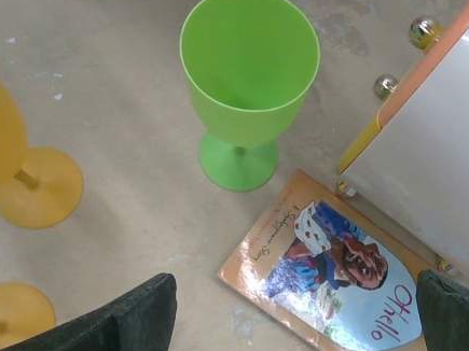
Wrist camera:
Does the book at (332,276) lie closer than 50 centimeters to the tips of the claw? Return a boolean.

true

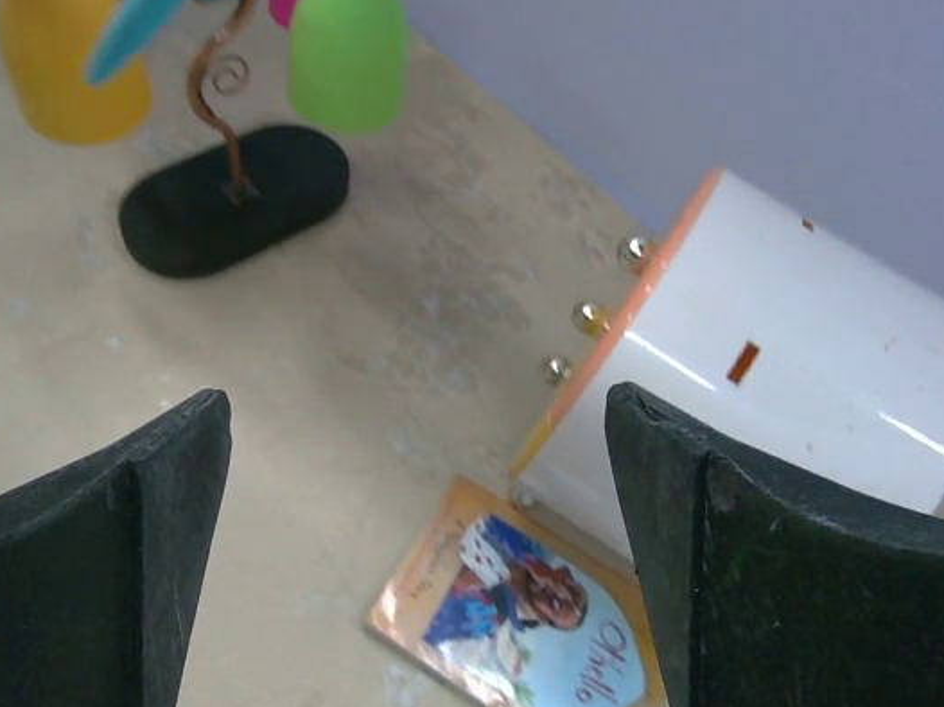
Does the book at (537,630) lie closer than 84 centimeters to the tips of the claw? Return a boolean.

true

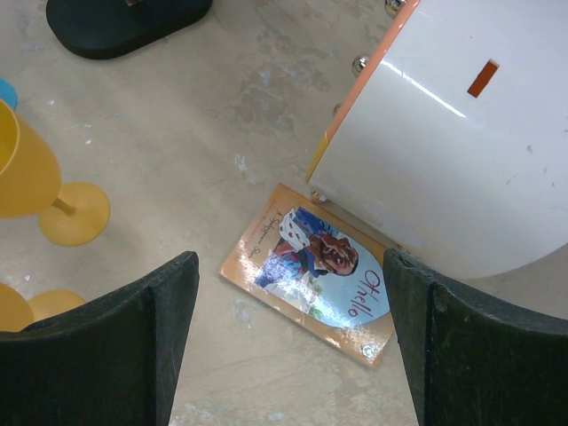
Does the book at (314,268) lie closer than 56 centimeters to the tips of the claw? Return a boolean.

true

